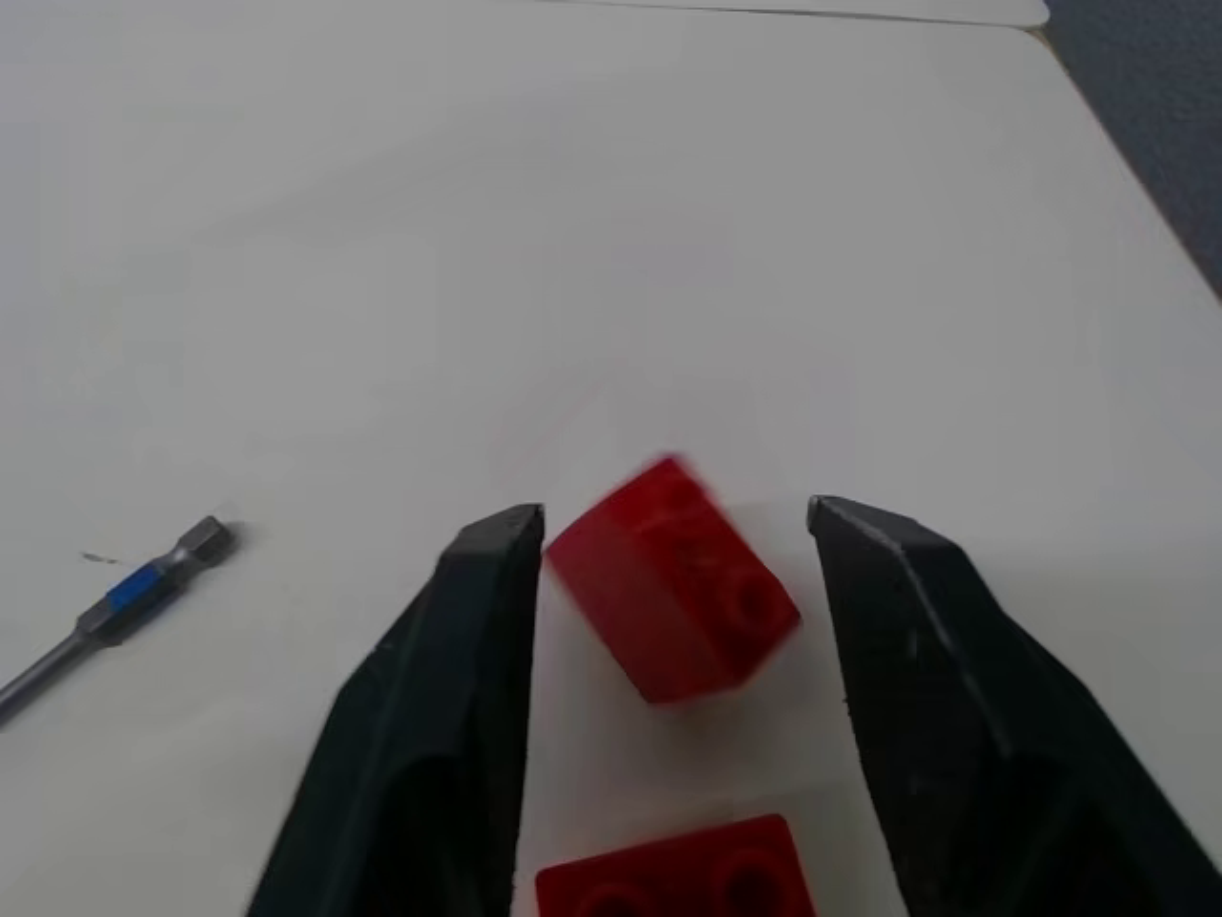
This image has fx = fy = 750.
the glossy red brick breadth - 25 mm
